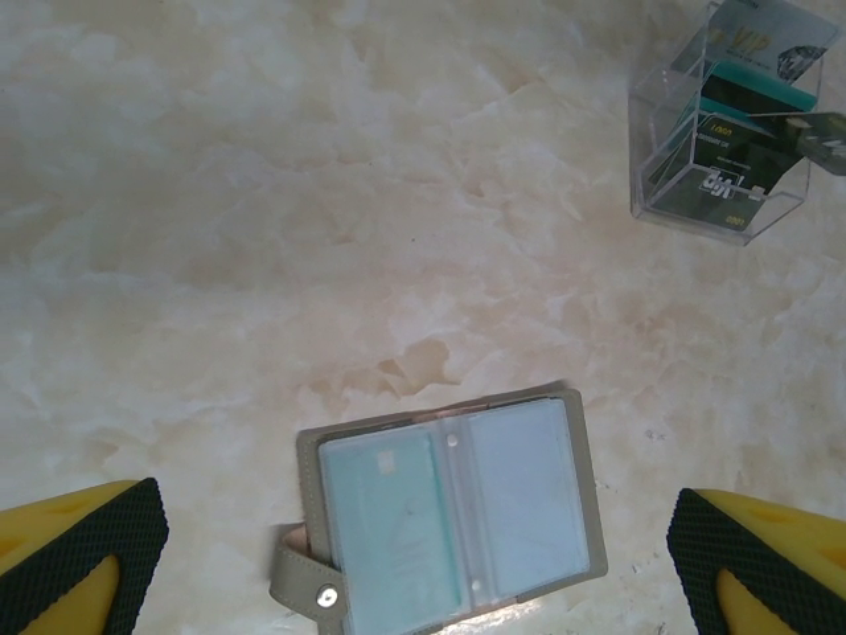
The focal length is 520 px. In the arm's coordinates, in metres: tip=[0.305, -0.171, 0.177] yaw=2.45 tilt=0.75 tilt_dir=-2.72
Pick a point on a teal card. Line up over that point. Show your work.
Teal card: pixel (397, 523)
Going straight down, the gripper lands at: (284, 462)
Offset right in the picture ≈ 0.052 m
Offset up in the picture ≈ -0.028 m
Picture right, in the arm's axes = (cos(yaw), sin(yaw)) = (cos(2.45), sin(2.45)) = (-0.770, 0.638)
Picture up, in the arm's axes = (-sin(yaw), cos(yaw)) = (-0.638, -0.770)
Move = offset right × picture right + offset up × picture up = 0.052 × (-0.770, 0.638) + (-0.028) × (-0.638, -0.770) = (-0.022, 0.055) m
Goal = tip + move = (0.305, -0.171) + (-0.022, 0.055) = (0.283, -0.116) m
Length of the move = √((-0.022)² + 0.055²) = 0.059 m
Already lined up (within 0.02 m)? 0.059 ≥ 0.02, so no
